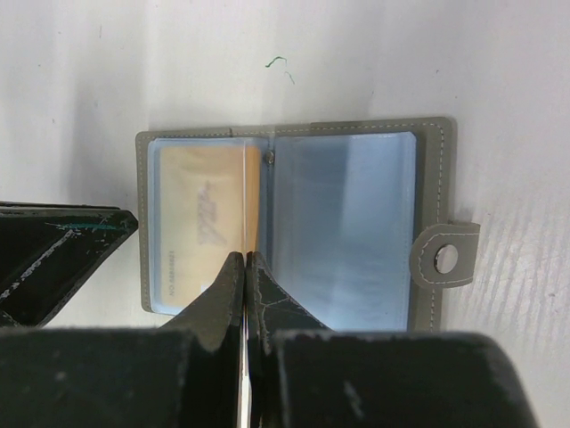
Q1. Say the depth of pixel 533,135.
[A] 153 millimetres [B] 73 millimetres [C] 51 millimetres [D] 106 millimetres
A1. A

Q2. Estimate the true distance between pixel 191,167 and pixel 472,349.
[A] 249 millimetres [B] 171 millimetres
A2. B

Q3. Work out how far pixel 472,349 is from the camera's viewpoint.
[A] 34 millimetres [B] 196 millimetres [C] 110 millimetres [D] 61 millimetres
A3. A

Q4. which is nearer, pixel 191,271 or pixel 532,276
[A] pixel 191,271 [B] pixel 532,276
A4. B

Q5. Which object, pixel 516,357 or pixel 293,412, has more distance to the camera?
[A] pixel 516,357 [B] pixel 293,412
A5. A

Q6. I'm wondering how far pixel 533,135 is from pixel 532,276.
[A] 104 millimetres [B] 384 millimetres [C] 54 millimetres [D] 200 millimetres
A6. C

